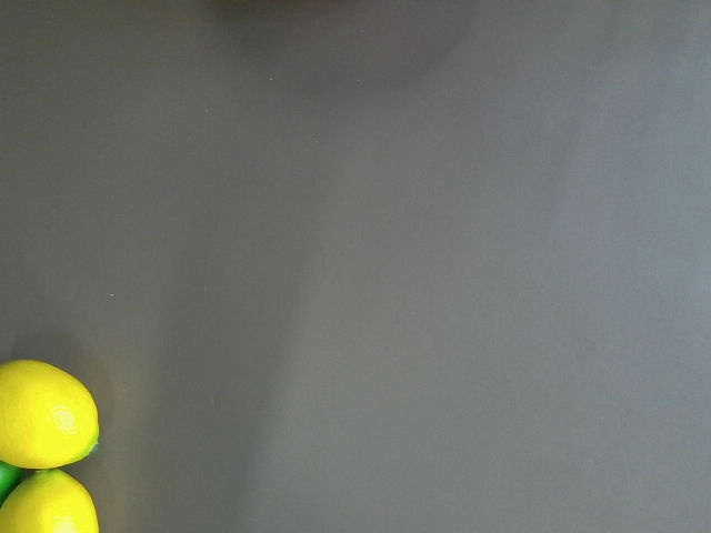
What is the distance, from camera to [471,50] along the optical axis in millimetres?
385

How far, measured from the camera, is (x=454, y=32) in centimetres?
38.5

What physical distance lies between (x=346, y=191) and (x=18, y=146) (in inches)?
9.97

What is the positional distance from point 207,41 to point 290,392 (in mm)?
274

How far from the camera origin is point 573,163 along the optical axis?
15.16 inches

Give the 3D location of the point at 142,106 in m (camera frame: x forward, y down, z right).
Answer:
(0.389, -0.121, -0.162)

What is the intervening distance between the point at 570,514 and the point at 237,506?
0.837 feet

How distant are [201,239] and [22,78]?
18.4cm

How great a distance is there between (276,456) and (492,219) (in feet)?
0.804

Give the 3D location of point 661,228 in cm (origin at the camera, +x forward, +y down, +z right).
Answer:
(38.5, -2.8, 22.9)

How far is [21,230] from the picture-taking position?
0.393m

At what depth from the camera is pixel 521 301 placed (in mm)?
388

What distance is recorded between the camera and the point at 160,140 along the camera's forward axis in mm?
390

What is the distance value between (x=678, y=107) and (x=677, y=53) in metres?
0.040

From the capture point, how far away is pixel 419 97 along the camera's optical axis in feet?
1.267

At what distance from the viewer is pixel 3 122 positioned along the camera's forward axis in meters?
0.391

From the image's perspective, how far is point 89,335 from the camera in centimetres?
39.4

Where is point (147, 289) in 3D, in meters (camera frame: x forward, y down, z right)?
(0.392, 0.019, -0.160)
